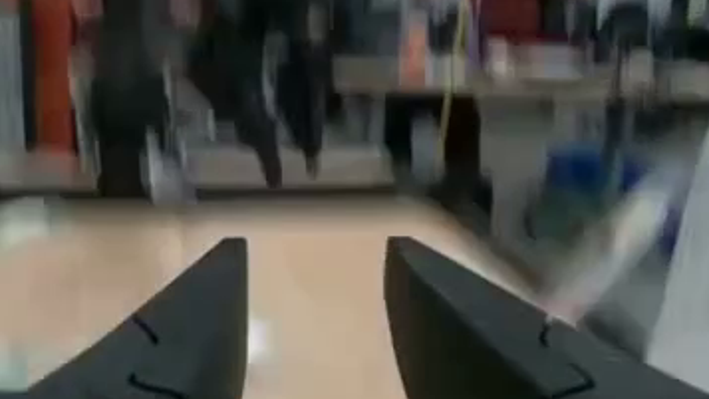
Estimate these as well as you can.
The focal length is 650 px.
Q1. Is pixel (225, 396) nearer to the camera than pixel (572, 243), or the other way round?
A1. Pixel (225, 396) is nearer.

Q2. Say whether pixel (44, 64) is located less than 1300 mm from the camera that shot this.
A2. No

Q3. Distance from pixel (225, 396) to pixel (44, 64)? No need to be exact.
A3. It's about 2633 mm.

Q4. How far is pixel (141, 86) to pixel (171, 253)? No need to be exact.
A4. About 187 mm, straight-line.

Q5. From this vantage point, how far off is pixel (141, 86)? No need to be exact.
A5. Roughly 648 mm from the viewpoint.

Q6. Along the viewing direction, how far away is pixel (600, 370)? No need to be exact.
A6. It's roughly 68 mm from the lens.

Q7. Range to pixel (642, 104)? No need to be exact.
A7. Maybe 3078 mm.

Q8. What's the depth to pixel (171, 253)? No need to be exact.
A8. Around 590 mm.

